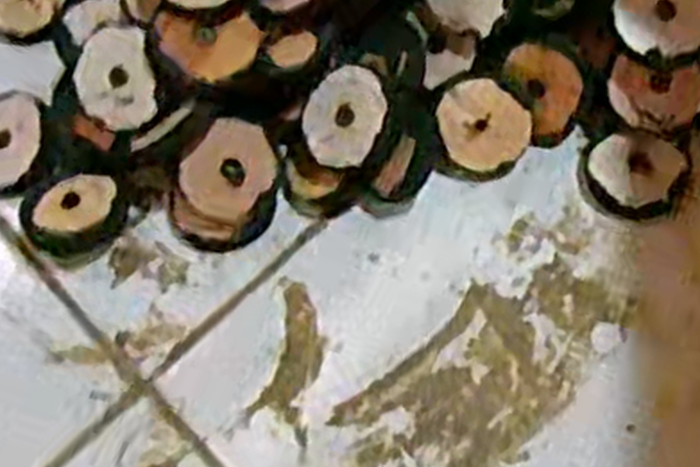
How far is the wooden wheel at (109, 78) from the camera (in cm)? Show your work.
Edge pixels: (116, 24), (116, 133)
Physical span ≈ 5.1 cm
Span in pixels = 133 - 24 = 109 px
Focal length ≈ 1100 px
Depth = focal length · physical span / span in pixels = 1100 · 5.1 / 109 = 51.5 cm
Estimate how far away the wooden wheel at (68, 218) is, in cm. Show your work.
Edge pixels: (18, 217), (130, 217)
Physical span ≈ 5.6 cm
Span in pixels = 130 - 18 = 112 px
Depth = focal length · physical span / span in pixels = 1100 · 5.6 / 112 = 55.0 cm
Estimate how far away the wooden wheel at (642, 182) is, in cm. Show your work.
Edge pixels: (578, 175), (691, 175)
Physical span ≈ 5.7 cm
Span in pixels = 691 - 578 = 113 px
Depth = focal length · physical span / span in pixels = 1100 · 5.7 / 113 = 55.5 cm
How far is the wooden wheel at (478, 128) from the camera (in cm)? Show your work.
Edge pixels: (481, 76), (481, 181)
Physical span ≈ 5.3 cm
Span in pixels = 181 - 76 = 105 px
Depth = focal length · physical span / span in pixels = 1100 · 5.3 / 105 = 55.5 cm
